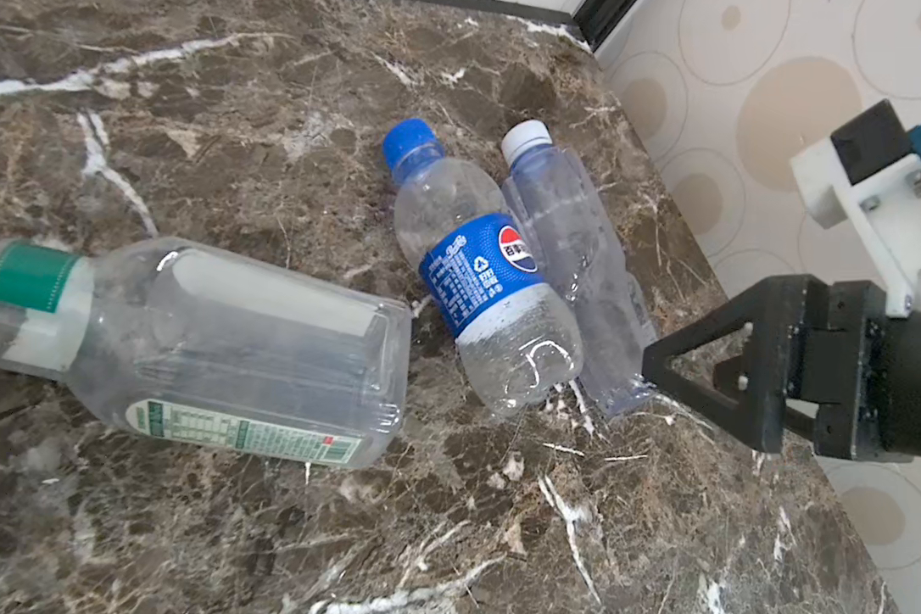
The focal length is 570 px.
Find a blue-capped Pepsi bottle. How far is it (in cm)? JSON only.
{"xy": [511, 322], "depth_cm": 27.7}
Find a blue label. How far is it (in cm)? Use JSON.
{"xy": [477, 266], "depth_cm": 28.0}
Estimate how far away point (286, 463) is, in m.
0.244
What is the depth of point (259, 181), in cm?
28.8
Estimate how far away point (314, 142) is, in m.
0.316
